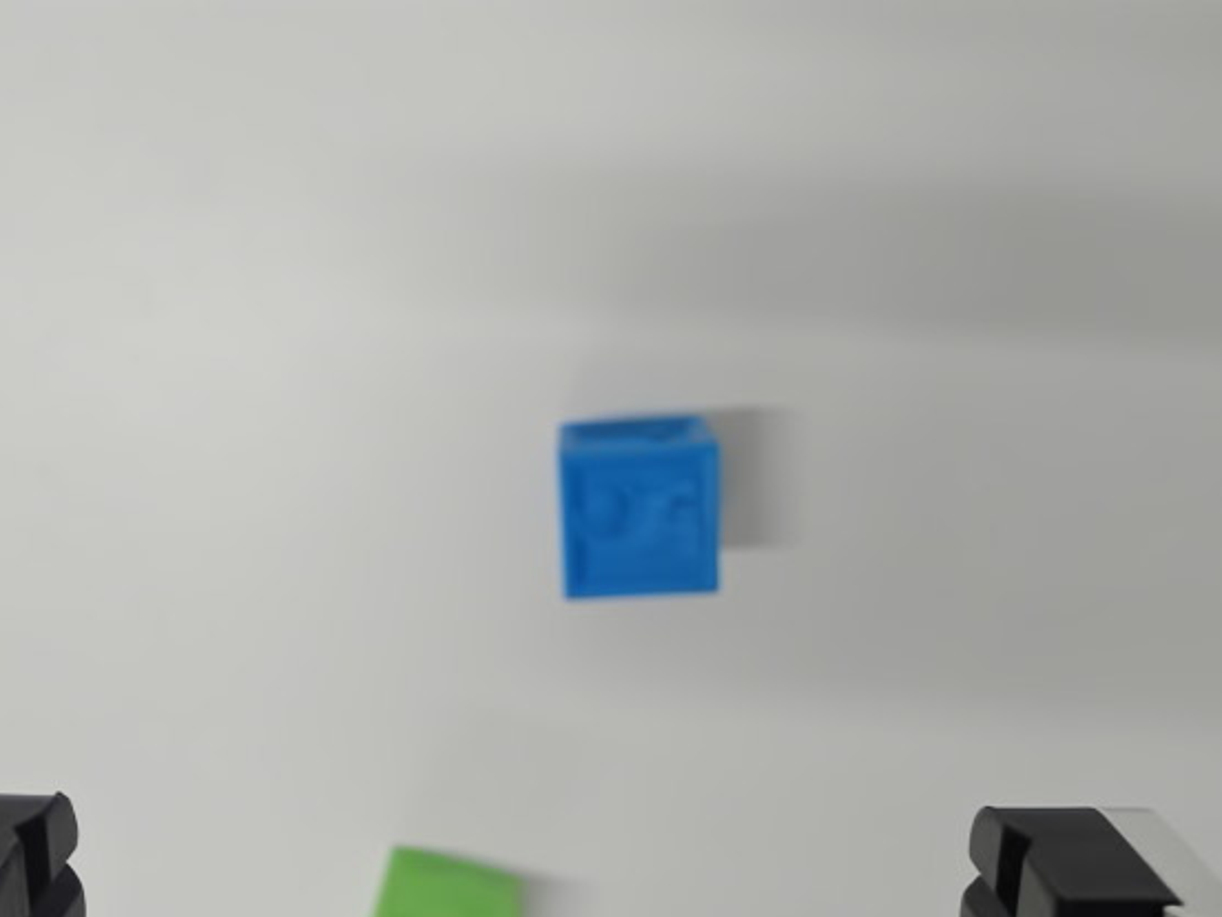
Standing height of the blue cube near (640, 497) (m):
0.052
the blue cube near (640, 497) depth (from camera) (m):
0.381
